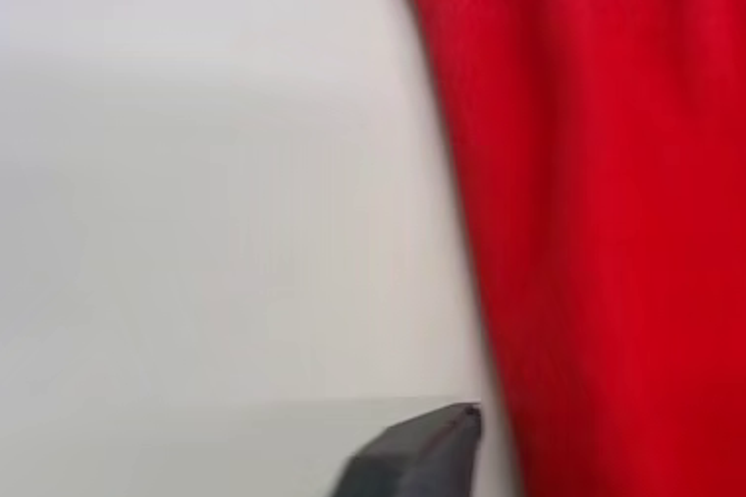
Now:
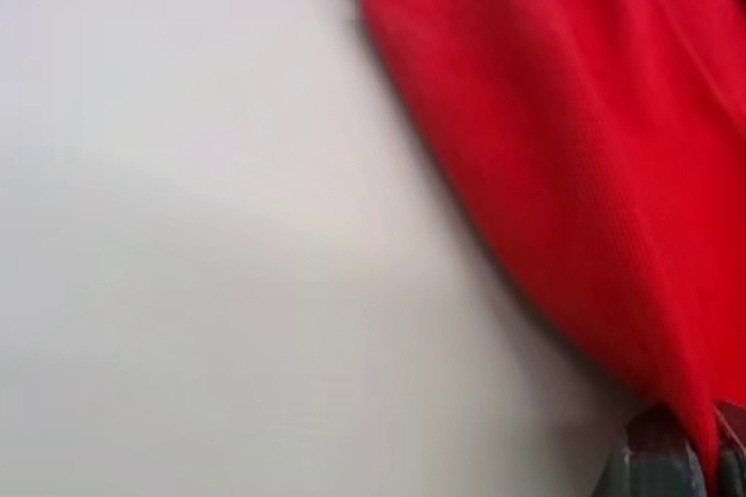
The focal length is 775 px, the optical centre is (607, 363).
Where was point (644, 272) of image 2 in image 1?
moved
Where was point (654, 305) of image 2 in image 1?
moved
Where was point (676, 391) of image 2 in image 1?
moved
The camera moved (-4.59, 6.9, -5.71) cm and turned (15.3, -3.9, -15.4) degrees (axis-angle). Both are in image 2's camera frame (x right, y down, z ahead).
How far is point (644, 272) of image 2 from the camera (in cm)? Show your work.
In image 1: it moved, so can't triangulate
Depth by eye ≈ 9.0 cm
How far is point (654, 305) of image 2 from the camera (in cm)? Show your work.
In image 1: it moved, so can't triangulate
Depth by eye ≈ 8.7 cm
